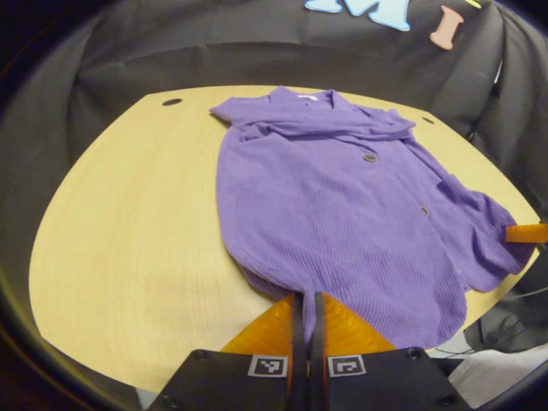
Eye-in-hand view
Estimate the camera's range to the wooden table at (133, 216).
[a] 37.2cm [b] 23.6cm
[b]
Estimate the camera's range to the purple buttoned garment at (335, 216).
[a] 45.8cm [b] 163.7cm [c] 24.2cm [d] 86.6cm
[c]
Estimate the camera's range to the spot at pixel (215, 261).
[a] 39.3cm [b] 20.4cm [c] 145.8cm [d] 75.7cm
[b]
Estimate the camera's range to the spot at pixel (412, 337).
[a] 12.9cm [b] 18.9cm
[a]
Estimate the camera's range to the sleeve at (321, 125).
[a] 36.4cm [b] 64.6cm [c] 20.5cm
[a]
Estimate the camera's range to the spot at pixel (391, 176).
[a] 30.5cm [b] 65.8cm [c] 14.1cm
[a]
